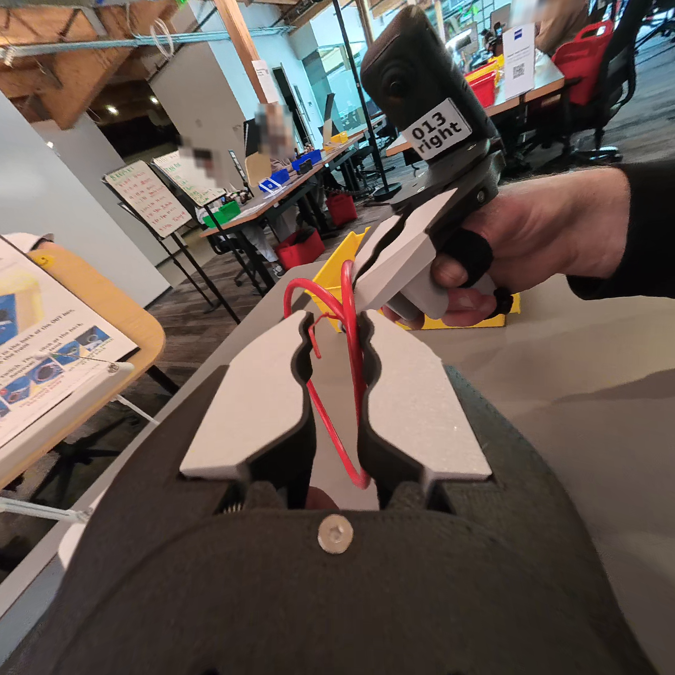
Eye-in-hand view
Q1. What is the distance between the spot at x=404, y=445 and the spot at x=392, y=512, measured point to point? (in cm)
A1. Approximately 1.8cm.

Q2. Distance from the spot at x=203, y=480 to the spot at x=226, y=264? (in cm)
A2. Approximately 483.9cm.

Q3. which one closer to camera, the spot at x=418, y=617 or the spot at x=226, y=264?
A3. The spot at x=418, y=617.

